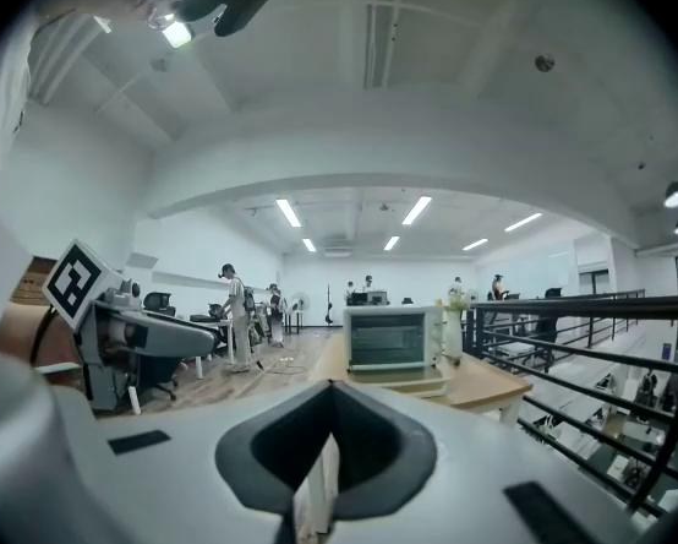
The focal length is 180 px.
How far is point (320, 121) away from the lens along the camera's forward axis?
1.65 m

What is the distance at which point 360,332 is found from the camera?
0.74 meters

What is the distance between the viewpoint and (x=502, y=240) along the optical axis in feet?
15.07

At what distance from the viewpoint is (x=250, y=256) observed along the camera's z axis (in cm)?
450.7

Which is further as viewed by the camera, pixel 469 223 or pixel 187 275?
pixel 469 223

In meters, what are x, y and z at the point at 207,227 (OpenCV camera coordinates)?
(-2.442, -0.878, 2.992)

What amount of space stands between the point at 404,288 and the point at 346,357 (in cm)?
497.3

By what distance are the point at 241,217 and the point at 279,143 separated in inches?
118.72

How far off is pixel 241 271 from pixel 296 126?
3.44 m

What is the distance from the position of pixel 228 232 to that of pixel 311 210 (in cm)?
202.2

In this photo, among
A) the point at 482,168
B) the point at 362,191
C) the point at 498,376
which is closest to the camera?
the point at 498,376

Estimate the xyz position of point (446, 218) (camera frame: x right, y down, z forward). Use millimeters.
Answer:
(3014, -1548, 4756)

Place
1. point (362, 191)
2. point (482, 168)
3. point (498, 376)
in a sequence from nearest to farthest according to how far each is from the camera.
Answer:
point (498, 376) → point (482, 168) → point (362, 191)

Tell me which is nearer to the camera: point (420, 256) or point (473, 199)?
point (473, 199)

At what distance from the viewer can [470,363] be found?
0.68 metres

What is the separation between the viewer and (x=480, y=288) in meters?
5.03

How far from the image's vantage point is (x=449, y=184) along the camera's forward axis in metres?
1.62

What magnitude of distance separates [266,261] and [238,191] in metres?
3.92

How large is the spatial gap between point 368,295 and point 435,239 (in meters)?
3.21

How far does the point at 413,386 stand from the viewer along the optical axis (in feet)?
1.52

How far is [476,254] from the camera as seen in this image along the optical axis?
5.32 metres

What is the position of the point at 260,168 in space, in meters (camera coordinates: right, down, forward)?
(-0.750, -1.008, 1.593)

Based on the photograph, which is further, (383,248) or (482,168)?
(383,248)
